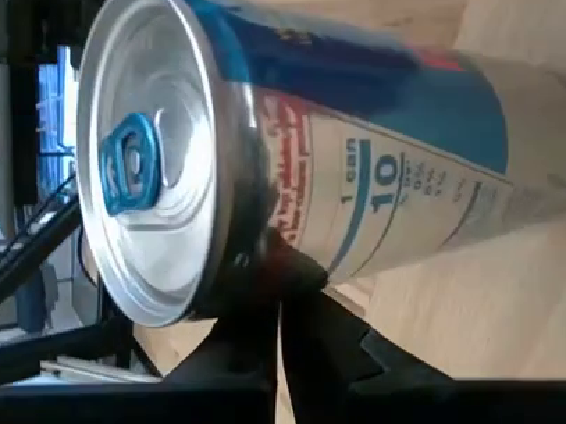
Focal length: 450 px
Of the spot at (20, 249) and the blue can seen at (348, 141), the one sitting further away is the spot at (20, 249).
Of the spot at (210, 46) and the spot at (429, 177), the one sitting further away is the spot at (429, 177).
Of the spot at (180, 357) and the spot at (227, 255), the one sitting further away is the spot at (180, 357).
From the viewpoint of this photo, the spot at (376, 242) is 9.5 centimeters away.
